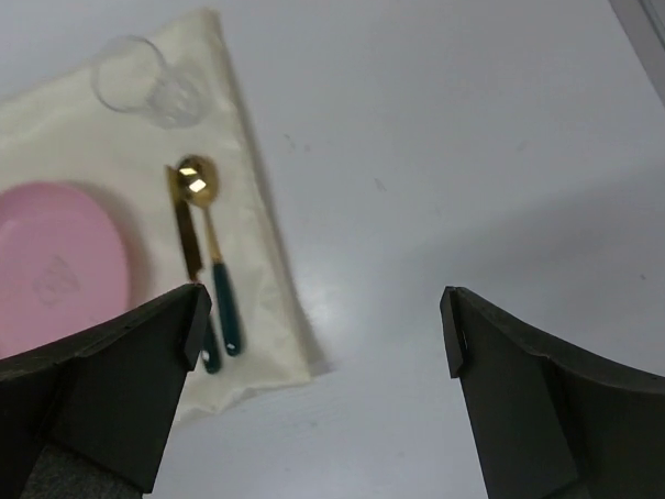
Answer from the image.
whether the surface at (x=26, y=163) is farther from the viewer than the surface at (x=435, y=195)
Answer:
Yes.
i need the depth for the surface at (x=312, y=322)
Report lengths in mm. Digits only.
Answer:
374
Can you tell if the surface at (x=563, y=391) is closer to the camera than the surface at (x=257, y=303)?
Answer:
Yes.
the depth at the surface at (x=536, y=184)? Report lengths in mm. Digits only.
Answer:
347
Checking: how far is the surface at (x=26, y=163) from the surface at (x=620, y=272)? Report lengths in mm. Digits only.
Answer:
555
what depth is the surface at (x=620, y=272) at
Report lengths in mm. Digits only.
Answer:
332
